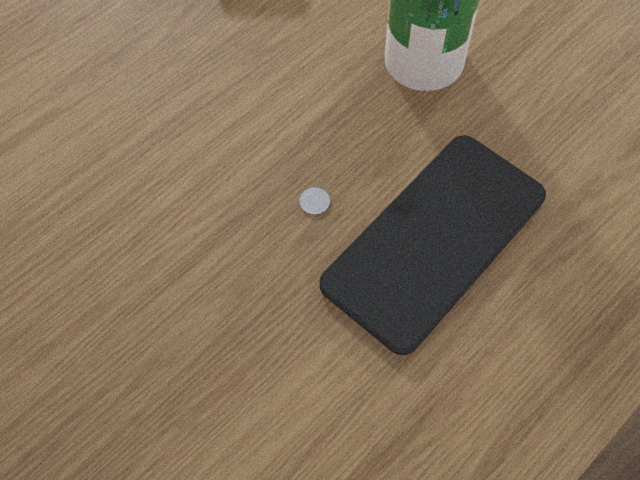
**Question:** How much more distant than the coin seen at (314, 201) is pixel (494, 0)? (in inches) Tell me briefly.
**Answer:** Estimated 3.2 inches.

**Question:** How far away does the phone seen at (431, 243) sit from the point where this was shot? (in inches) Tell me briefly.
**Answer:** That's 19.3 inches.

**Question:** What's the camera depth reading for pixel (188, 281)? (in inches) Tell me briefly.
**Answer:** Maybe 19.3 inches.

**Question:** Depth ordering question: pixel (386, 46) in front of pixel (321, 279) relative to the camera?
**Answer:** nope

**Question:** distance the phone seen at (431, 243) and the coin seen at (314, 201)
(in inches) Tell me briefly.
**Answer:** Best guess: 3.3 inches.

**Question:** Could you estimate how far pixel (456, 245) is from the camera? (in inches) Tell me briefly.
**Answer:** Looks like 19.2 inches.

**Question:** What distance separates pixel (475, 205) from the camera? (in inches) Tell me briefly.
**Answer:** 19.8 inches.

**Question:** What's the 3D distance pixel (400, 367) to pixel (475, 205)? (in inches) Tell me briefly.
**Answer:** ~4.8 inches

